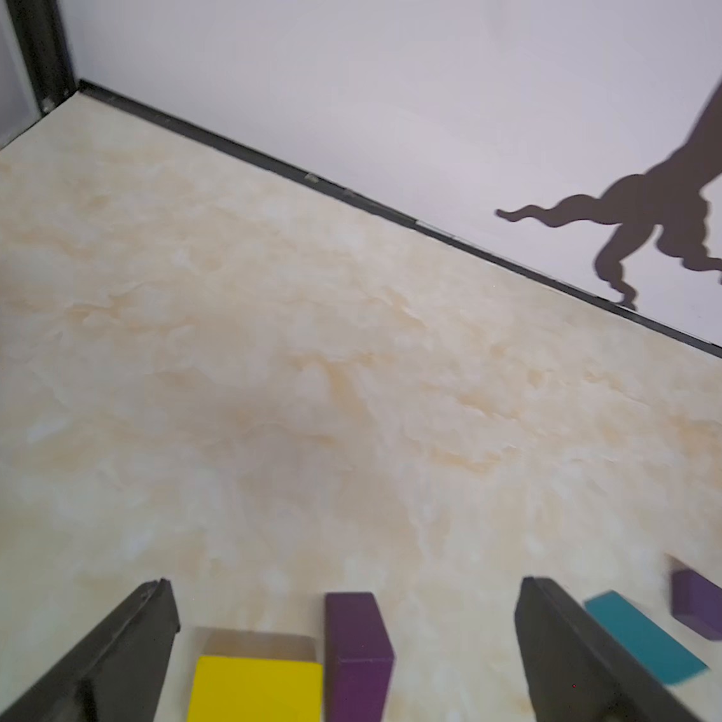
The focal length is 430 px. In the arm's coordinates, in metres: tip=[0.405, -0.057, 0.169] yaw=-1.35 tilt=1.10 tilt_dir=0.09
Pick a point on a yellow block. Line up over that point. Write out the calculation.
Yellow block: pixel (254, 700)
Spot straight below the gripper: (263, 653)
Error right in the image ≈ -0.003 m
Error up in the image ≈ -0.018 m
Image right, in the arm's axes = (cos(yaw), sin(yaw)) = (cos(-1.35), sin(-1.35)) = (0.219, -0.976)
Image up, in the arm's axes = (-sin(yaw), cos(yaw)) = (0.976, 0.219)
Move = error right × image right + error up × image up = -0.003 × (0.219, -0.976) + (-0.018) × (0.976, 0.219) = (-0.018, -0.001) m
Target = tip + move = (0.405, -0.057) + (-0.018, -0.001) = (0.387, -0.058) m
Distance to move = √((-0.018)² + (-0.001)²) = 0.018 m
Lined up to begin with (within 0.02 m)? 0.018 < 0.02, so yes
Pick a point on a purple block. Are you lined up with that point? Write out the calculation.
Purple block: pixel (356, 660)
Spot straight below the gripper: (263, 653)
Error right in the image ≈ 0.041 m
Error up in the image ≈ -0.003 m
Image right, in the arm's axes = (cos(yaw), sin(yaw)) = (cos(-1.35), sin(-1.35)) = (0.219, -0.976)
Image up, in the arm's axes = (-sin(yaw), cos(yaw)) = (0.976, 0.219)
Move = error right × image right + error up × image up = 0.041 × (0.219, -0.976) + (-0.003) × (0.976, 0.219) = (0.006, -0.041) m
Target = tip + move = (0.405, -0.057) + (0.006, -0.041) = (0.411, -0.098) m
Distance to move = √(0.006² + (-0.041)²) = 0.041 m
Lined up (within 0.02 m)? 0.041 ≥ 0.02, so no
